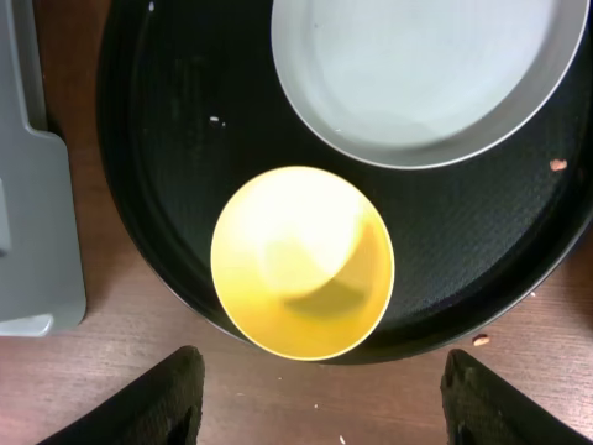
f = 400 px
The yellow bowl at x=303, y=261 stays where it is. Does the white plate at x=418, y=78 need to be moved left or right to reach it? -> left
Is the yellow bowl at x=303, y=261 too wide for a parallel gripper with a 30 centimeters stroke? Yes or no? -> no
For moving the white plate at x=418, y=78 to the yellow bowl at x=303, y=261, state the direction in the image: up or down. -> down
